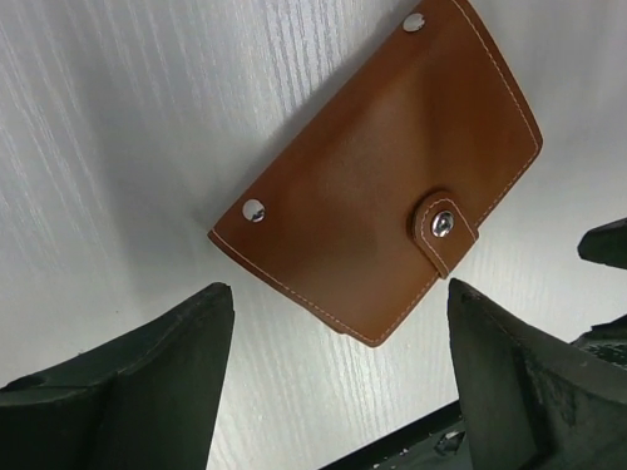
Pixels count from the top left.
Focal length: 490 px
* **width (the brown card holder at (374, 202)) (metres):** 0.104
